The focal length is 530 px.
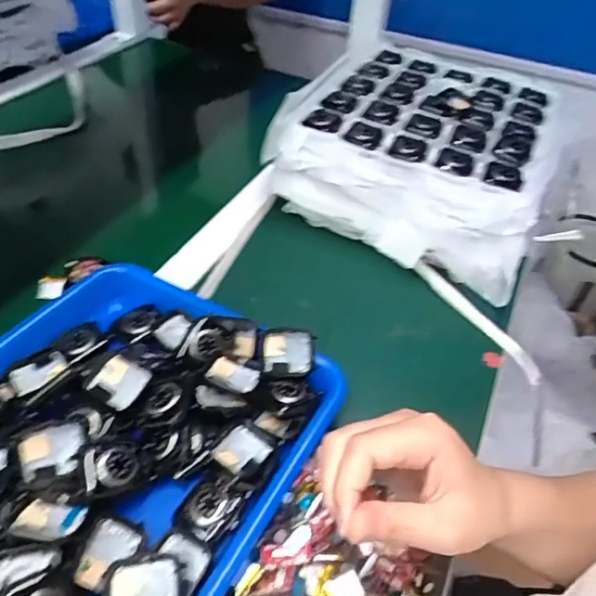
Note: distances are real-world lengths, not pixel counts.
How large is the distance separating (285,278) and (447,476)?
31.2 centimetres

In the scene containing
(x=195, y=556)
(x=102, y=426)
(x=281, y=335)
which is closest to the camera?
(x=195, y=556)

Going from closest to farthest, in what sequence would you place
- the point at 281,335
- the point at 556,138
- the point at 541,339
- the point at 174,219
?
the point at 281,335 → the point at 556,138 → the point at 541,339 → the point at 174,219

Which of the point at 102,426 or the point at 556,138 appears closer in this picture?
the point at 102,426

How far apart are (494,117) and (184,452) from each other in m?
0.461

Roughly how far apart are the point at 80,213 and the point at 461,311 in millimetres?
901

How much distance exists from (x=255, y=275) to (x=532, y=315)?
64.3 cm

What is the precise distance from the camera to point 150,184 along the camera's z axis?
106.2cm

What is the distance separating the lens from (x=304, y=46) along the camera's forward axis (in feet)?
3.490

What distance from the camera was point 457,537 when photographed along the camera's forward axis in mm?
263

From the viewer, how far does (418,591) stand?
333mm

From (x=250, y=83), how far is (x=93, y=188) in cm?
38.1

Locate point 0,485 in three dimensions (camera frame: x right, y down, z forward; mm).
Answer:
(-183, 116, 327)

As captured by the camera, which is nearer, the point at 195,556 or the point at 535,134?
the point at 195,556

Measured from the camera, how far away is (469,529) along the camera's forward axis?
0.268 m

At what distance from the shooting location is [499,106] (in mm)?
578

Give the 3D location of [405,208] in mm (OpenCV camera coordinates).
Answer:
(102, -85, 507)

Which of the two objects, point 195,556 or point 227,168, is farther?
point 227,168

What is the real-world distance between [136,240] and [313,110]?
2.473 ft

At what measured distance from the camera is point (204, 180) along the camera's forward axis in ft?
3.467

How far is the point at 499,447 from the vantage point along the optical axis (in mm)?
792

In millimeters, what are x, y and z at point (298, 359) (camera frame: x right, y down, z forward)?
(0, 48, 411)

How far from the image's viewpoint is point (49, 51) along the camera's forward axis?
2.553 ft
